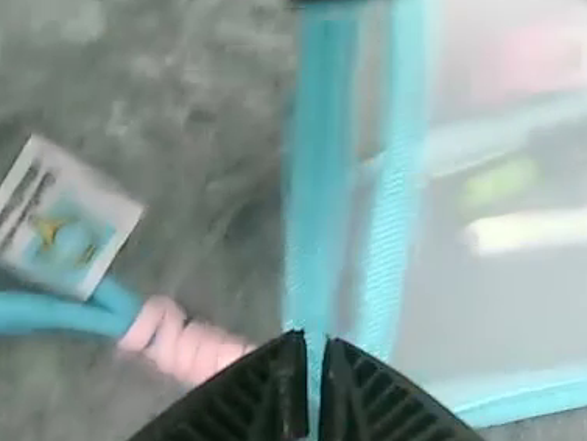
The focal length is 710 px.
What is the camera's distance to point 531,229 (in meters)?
0.251

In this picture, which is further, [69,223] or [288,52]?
[288,52]

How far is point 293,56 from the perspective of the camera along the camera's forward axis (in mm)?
217

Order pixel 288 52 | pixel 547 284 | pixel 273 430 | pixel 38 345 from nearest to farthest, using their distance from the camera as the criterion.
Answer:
pixel 273 430 → pixel 38 345 → pixel 288 52 → pixel 547 284

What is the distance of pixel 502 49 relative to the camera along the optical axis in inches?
10.13

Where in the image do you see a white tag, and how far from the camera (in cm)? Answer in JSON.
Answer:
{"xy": [53, 217], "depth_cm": 18.2}

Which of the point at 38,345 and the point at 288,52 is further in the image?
the point at 288,52

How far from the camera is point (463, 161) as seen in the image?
24.3 centimetres

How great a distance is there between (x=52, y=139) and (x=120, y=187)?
0.020 metres

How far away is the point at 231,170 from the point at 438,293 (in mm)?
80

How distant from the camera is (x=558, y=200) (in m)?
0.259

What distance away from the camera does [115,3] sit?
19.5 centimetres

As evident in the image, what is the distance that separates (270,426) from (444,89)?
6.42 inches

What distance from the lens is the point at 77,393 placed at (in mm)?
179

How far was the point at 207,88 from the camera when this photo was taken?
20.3 cm

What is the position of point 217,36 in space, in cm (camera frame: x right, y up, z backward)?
(-2.2, 5.3, -20.7)

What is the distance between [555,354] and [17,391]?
17.6cm

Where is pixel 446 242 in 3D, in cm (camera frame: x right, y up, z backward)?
(5.1, -0.7, -23.5)
